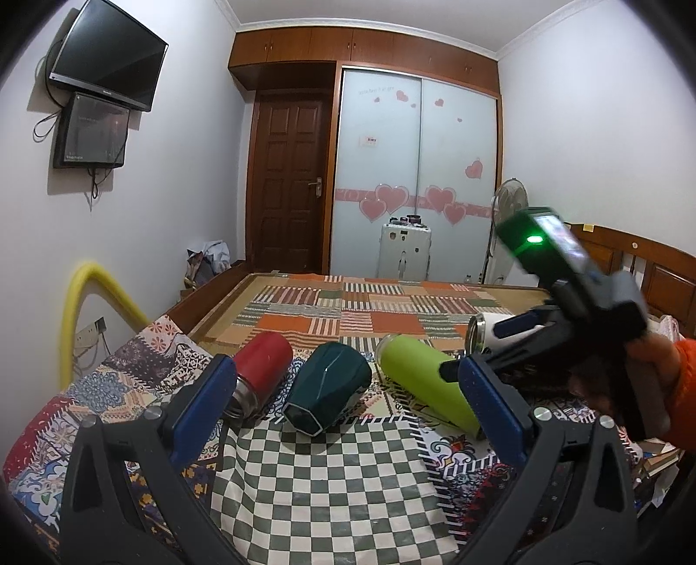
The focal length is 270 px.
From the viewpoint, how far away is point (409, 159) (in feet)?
6.572

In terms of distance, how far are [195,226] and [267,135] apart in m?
1.341

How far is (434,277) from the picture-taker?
227.1 cm

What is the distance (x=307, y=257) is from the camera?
2.813 metres

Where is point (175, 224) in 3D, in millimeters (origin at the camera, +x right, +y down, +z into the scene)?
(-1133, -370, 1466)

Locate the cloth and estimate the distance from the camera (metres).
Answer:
[322, 491], 0.165 metres

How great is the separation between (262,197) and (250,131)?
75.1 centimetres

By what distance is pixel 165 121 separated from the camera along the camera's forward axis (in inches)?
43.00

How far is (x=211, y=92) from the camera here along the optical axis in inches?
60.12

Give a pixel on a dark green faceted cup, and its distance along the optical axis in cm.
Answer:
(326,386), 22.6 cm

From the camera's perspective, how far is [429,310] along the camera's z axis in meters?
1.043

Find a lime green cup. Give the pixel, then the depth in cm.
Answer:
[426, 391], 25.7 cm

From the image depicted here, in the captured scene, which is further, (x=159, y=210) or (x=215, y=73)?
(x=215, y=73)

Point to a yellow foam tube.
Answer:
(73,304)

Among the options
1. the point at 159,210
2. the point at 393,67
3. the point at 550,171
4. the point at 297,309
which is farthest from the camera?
the point at 393,67

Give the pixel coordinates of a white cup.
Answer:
(486, 334)

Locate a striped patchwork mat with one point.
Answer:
(373, 308)

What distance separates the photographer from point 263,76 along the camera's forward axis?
1926 millimetres

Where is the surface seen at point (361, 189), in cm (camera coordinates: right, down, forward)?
(10.3, -73.6, 207.6)

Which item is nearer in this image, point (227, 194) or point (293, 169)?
point (227, 194)

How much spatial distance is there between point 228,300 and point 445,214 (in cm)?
184.8

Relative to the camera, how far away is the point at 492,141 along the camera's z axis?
6.346 feet

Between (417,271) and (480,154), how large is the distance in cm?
125.6
